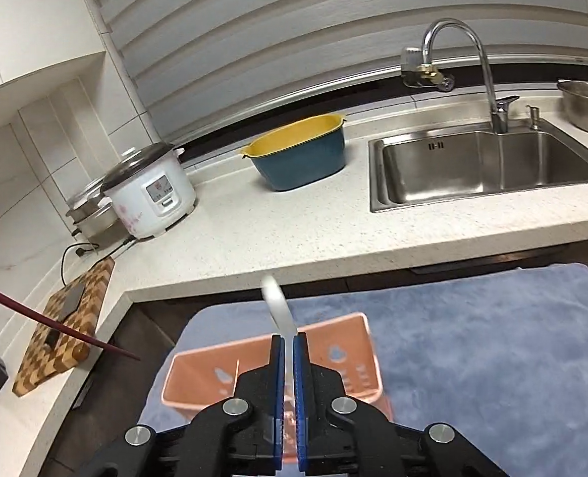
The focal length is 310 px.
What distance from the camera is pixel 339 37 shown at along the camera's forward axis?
2.624 feet

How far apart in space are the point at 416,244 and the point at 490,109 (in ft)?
1.859

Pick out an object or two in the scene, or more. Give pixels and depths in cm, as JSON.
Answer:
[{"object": "spoon", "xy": [278, 305], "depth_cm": 13.9}]

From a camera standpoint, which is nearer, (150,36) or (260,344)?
(260,344)

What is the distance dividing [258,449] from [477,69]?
110.9 centimetres

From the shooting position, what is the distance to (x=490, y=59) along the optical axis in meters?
0.711

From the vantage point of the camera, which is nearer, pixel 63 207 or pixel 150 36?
pixel 150 36

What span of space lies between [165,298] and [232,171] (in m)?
0.590

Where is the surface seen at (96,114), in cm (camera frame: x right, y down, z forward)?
(-80.2, -53.0, 102.7)

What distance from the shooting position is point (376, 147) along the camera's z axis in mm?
822

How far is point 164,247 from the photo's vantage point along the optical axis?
774 millimetres

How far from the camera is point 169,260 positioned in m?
0.691

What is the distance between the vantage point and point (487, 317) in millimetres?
338

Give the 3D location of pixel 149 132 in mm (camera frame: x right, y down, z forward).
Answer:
(-551, -419, 1066)

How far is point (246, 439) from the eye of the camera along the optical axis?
6.3 centimetres

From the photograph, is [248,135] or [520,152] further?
[248,135]

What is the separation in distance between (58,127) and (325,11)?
1.068m

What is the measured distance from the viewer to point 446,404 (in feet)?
0.886
